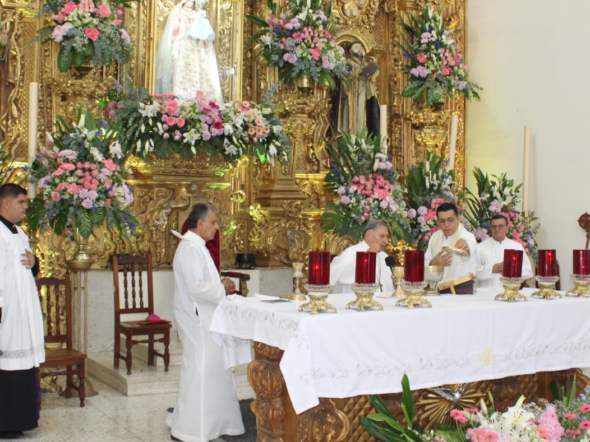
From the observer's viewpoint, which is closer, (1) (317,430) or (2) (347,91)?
(1) (317,430)

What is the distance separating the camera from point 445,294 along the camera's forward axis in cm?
583

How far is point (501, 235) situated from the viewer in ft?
25.7

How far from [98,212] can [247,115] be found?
241 cm

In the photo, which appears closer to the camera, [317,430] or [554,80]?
[317,430]

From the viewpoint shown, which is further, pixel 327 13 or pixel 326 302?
pixel 327 13

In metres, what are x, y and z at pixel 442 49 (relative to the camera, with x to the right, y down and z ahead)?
(1.89, -2.21, 10.48)

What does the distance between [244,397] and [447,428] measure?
2.91 metres

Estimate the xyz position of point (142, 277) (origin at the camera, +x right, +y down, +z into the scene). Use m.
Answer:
(-1.56, 0.57, 8.40)

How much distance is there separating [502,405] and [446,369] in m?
1.08

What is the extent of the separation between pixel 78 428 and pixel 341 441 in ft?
7.27

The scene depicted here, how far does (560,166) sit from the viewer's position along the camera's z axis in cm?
981

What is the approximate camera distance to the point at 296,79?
32.1ft

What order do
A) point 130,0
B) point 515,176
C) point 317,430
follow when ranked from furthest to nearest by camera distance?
point 515,176
point 130,0
point 317,430

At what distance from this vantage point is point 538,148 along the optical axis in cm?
1013

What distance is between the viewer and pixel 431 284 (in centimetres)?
565

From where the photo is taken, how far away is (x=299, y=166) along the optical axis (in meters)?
10.3

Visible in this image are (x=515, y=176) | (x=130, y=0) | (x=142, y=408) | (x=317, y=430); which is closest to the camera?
(x=317, y=430)

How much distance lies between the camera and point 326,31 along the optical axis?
971cm

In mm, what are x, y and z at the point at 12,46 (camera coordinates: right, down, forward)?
(-3026, -1876, 8799)

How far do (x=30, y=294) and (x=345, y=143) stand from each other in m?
4.65

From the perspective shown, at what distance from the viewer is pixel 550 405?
4.48 m

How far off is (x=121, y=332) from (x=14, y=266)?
208 cm
